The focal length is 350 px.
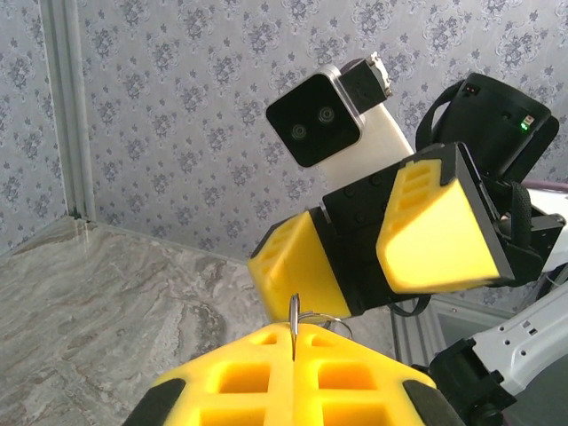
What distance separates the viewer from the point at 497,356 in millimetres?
400

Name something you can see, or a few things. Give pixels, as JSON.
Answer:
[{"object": "keyring", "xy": [294, 318]}]

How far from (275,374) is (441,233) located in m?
0.07

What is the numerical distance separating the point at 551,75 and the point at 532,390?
51.9 centimetres

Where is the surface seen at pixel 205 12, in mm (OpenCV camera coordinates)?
(-141, -341, 587)

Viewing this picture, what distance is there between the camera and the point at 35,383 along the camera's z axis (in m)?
0.44

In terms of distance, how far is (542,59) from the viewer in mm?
537

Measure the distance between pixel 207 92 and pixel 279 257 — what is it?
0.58 meters

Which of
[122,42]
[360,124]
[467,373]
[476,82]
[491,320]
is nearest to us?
[360,124]

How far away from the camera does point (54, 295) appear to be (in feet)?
1.84

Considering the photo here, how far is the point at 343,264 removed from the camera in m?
0.19

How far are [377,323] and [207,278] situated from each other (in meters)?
0.33

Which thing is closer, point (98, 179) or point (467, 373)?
point (467, 373)

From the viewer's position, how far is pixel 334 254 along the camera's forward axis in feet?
0.60

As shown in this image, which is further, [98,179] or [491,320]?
[98,179]

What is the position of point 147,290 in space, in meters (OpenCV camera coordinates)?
(-0.247, 0.136, 0.611)

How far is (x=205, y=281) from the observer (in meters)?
0.66

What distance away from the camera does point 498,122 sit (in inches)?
8.20
